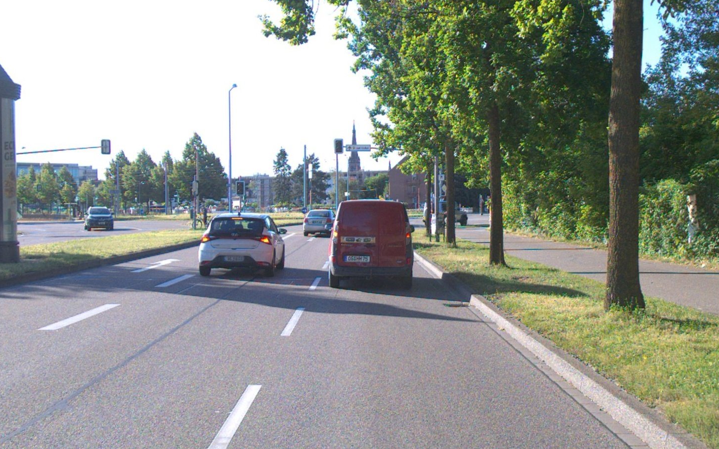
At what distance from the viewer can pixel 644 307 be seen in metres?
11.6

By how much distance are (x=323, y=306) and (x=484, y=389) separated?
259 inches

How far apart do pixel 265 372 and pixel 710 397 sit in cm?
405

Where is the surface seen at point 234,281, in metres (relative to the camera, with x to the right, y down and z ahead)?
(-2.79, 1.20, 17.96)

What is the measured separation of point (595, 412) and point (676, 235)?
52.3ft

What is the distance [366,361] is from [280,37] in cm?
641

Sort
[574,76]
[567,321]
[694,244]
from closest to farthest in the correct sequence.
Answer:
1. [567,321]
2. [574,76]
3. [694,244]

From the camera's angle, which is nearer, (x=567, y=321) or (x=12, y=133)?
(x=567, y=321)

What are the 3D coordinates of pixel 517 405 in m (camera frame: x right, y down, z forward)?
(1.32, 1.44, 6.69)

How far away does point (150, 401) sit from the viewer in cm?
667

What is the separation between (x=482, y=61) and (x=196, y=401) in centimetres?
1555

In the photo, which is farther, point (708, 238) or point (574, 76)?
point (708, 238)

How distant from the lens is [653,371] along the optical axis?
6914 millimetres

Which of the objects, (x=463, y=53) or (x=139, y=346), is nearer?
(x=139, y=346)

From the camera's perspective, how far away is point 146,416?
6.26m

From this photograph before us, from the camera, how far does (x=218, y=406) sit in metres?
6.45

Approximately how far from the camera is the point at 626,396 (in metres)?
6.34

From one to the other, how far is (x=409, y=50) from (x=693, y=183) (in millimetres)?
8062

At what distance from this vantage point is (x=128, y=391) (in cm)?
708

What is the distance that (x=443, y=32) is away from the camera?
1817 centimetres

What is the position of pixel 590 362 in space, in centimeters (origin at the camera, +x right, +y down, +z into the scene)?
(223, 127, 770)

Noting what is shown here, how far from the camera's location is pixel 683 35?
16.0 m

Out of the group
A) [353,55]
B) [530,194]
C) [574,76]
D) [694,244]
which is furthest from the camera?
[530,194]
